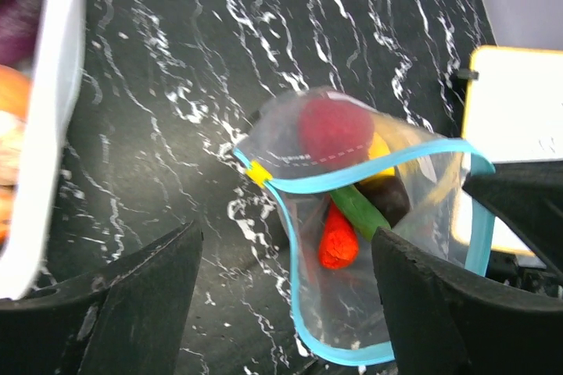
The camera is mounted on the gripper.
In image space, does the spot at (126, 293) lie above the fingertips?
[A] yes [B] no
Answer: [B] no
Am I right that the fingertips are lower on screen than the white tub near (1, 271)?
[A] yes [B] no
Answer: [B] no
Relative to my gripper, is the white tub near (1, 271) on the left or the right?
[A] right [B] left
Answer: [B] left
